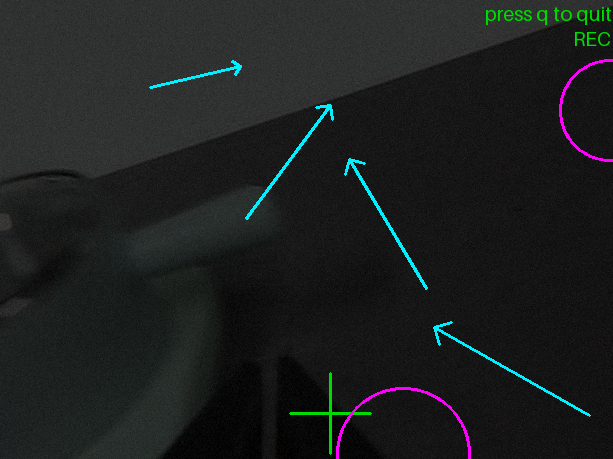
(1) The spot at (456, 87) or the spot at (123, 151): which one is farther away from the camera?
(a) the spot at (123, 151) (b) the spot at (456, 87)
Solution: a
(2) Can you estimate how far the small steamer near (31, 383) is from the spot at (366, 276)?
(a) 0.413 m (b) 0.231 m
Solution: b
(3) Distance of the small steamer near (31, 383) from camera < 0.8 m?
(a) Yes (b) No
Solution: a
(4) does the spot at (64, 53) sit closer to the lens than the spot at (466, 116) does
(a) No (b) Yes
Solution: a
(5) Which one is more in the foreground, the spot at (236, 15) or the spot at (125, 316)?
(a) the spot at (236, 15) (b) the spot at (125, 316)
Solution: b
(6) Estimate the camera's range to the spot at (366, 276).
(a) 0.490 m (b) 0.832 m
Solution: a
